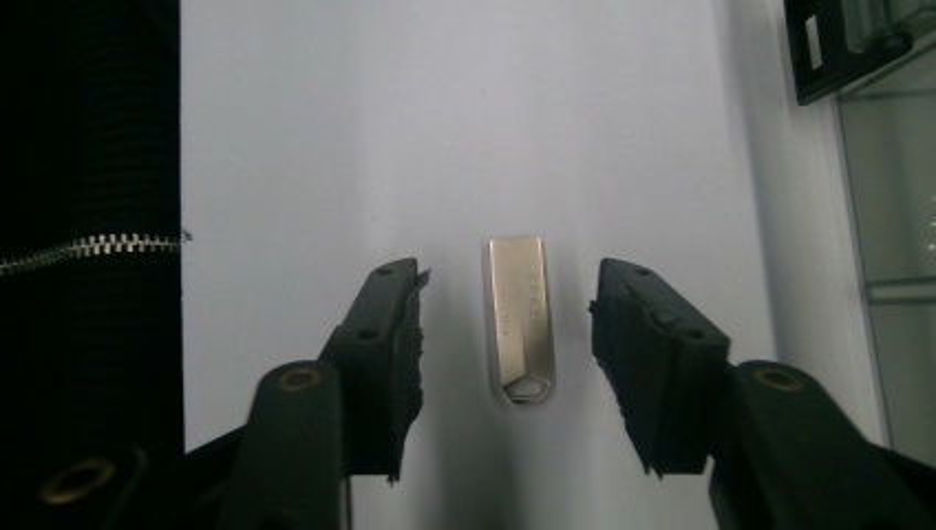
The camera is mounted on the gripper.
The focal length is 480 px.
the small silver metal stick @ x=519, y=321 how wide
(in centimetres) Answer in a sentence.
The width of the small silver metal stick @ x=519, y=321 is 1.3cm.
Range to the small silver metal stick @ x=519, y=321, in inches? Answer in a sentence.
Relative to the camera, the small silver metal stick @ x=519, y=321 sits at a depth of 4.4in.
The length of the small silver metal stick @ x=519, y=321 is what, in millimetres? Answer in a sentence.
Taking its longest dimension, the small silver metal stick @ x=519, y=321 measures about 38mm.
